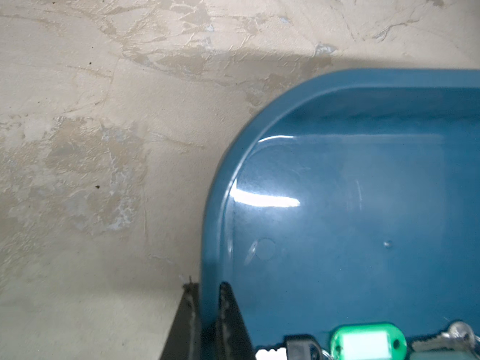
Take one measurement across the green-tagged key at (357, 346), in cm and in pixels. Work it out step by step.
True span: about 4.5 cm
Edge pixels: (330, 349), (406, 343)
Apparent span = sqrt((406 - 330)^2 + (349 - 343)^2) = 76 px
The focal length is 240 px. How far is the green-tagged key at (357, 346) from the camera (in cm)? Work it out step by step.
Distance from the camera = focal length * true span / apparent span = 240 * 4.5 / 76 = 14.2 cm
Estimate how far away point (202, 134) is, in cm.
19.0
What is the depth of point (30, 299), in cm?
14.6
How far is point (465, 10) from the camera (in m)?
0.27
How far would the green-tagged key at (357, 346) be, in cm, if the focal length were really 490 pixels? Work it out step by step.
Distance from the camera = focal length * true span / apparent span = 490 * 4.5 / 76 = 29.0 cm
